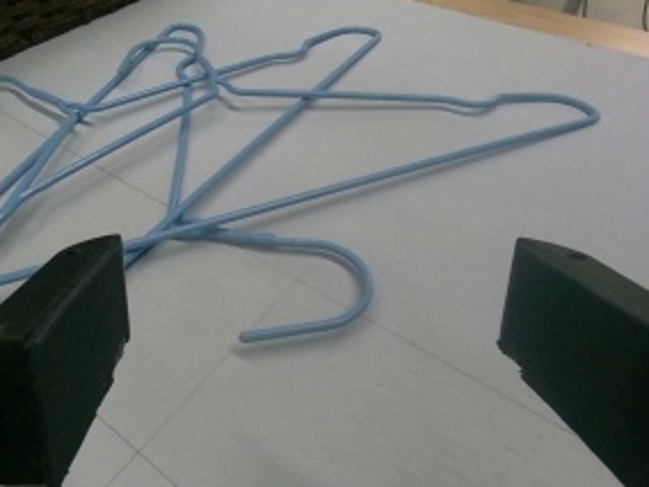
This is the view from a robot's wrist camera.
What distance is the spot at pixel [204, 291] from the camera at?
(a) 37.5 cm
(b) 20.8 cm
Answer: (b)
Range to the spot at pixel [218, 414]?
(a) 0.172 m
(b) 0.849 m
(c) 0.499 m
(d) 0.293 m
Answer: (a)
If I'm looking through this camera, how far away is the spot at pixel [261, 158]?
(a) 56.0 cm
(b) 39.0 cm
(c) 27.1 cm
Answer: (c)
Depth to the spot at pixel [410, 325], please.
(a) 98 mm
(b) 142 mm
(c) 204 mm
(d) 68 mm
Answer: (c)
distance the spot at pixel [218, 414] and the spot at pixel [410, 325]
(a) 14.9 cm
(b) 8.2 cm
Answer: (b)
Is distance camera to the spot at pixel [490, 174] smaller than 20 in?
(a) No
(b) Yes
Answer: (b)
